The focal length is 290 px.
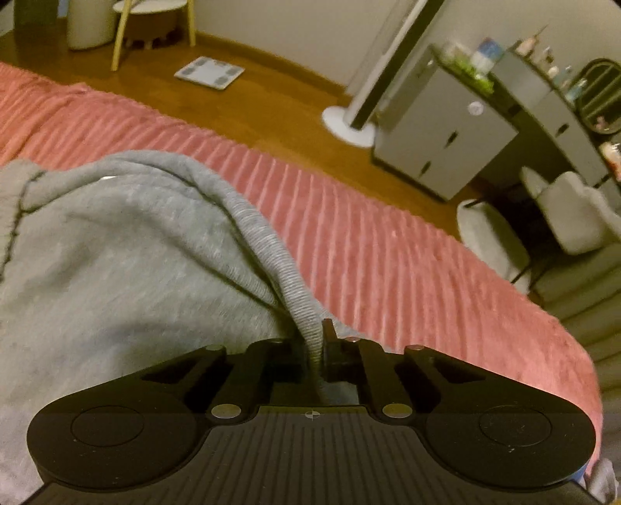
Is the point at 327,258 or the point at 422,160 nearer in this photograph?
the point at 327,258

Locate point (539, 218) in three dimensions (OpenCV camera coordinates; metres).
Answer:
(1.238, -0.221, 1.239)

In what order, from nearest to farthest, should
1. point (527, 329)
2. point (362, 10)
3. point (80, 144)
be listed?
point (80, 144)
point (527, 329)
point (362, 10)

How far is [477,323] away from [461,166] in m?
1.024

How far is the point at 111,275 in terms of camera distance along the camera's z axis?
0.124 m

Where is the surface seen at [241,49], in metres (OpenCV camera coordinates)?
(-0.386, -1.119, 1.230)

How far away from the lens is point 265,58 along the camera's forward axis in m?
1.262

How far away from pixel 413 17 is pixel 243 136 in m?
0.802

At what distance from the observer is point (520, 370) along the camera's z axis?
23.1cm

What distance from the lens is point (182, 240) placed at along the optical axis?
0.141 m

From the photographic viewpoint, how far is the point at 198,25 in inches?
44.48

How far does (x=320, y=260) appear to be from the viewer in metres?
0.202

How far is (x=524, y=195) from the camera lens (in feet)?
3.944

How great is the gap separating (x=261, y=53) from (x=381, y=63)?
2.242ft

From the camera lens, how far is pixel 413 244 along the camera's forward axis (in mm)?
253

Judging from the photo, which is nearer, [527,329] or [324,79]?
[527,329]

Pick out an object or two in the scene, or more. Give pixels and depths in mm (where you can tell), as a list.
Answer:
- chair [574,221]
- pants [299,303]
- grey cabinet [443,147]: 1007 mm
- tower fan [360,116]: 1175 mm
- pink ribbed bedspread [369,248]: 228 mm
- stool [151,19]

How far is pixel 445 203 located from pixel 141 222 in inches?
53.51
